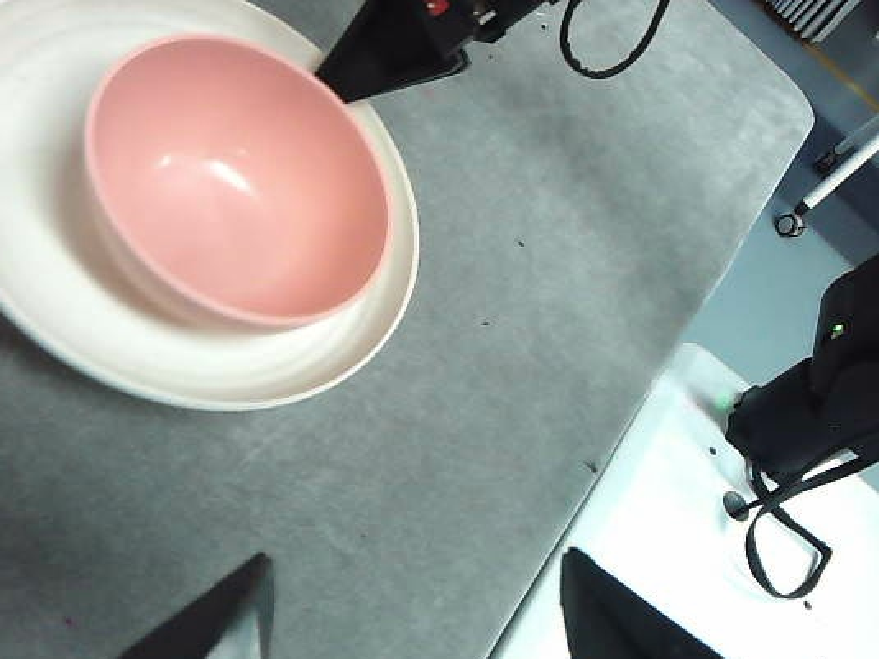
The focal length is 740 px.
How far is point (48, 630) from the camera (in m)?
0.282
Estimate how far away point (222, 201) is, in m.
0.391
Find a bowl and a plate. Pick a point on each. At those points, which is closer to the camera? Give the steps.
Bowl: pixel (235, 181), depth ≈ 39.2 cm
Plate: pixel (32, 278), depth ≈ 31.5 cm
Depths: 31.5 < 39.2
Closer to the camera: plate
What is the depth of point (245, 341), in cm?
36.9
